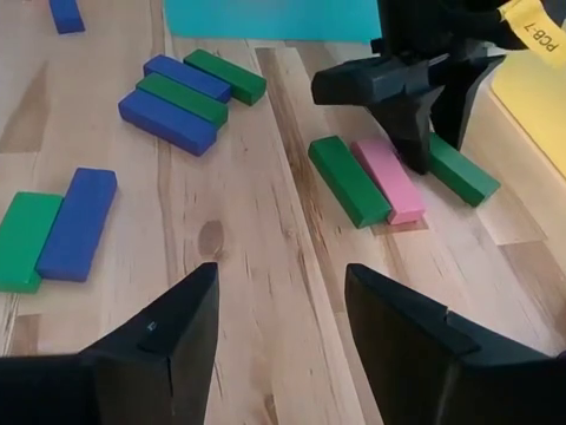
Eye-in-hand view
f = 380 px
### Check which of the point at (112,17) and the point at (260,329) is farther from the camera.
point at (112,17)

### From the point at (327,287), how far is the point at (133,129)? Report lengths in inches.
7.5

### Okay, the point at (406,292) versus the point at (558,54): which one's closer to the camera?
point at (406,292)

### Tell me the distance from the viewpoint to the point at (133,129). Report lengths in inches.
11.5

### camera to the point at (327,287) distance pls
Report lengths in inches.
9.3

### Q: distance between the point at (406,36) and the point at (112,17)? Report lengths in inches.
11.7

